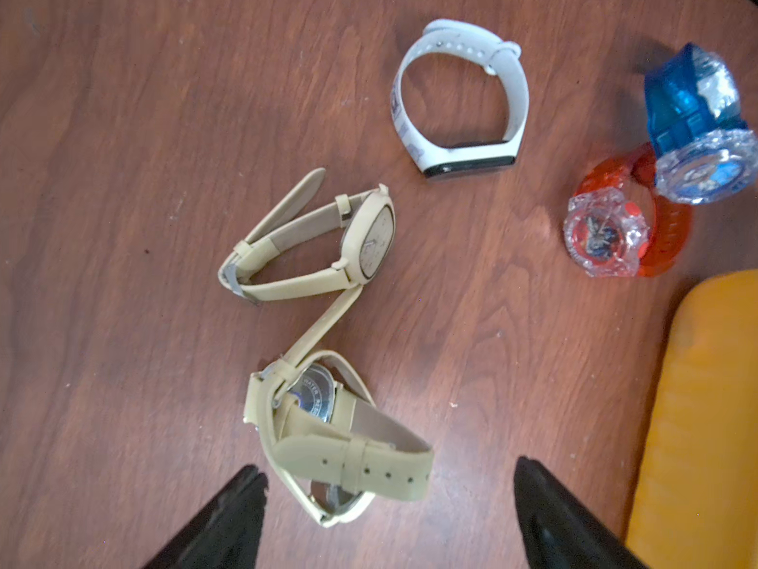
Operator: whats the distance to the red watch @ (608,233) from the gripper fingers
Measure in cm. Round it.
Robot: around 14 centimetres
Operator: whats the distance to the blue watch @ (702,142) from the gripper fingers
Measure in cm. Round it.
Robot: around 18 centimetres
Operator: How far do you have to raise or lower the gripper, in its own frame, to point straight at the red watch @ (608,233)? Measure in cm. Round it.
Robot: up by 4 centimetres
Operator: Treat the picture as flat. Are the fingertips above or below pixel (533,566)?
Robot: above
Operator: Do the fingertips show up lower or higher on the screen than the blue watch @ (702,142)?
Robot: lower
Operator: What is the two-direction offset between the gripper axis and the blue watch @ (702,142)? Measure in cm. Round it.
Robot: right by 13 centimetres, then up by 8 centimetres
